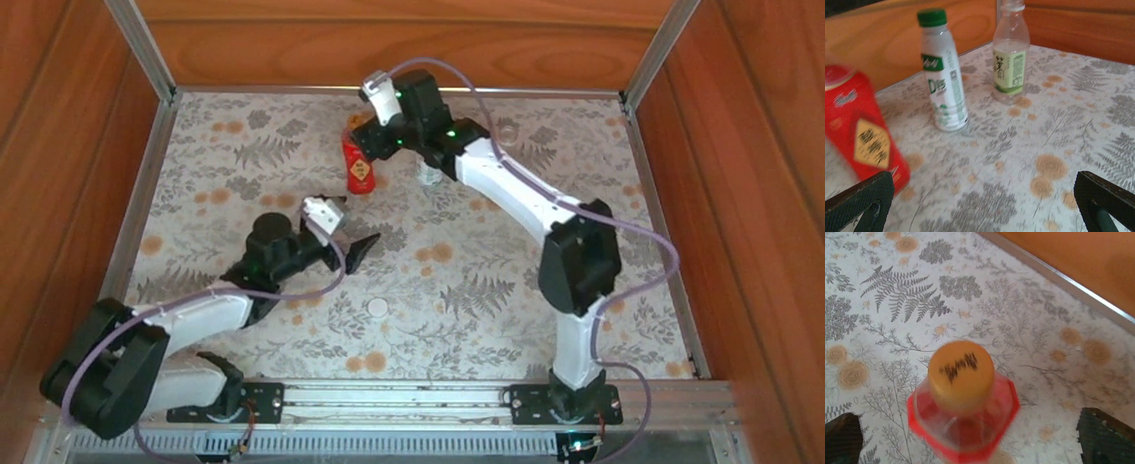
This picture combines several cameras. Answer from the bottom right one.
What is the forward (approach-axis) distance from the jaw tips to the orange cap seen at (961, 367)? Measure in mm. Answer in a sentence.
Only counting the approach direction, the orange cap seen at (961, 367) is forward of the fingertip plane by 22 mm.

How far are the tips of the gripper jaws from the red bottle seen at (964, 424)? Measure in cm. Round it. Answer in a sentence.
The red bottle seen at (964, 424) is located 4 cm from the end effector's fingertips.

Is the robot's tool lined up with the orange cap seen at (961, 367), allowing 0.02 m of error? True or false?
true

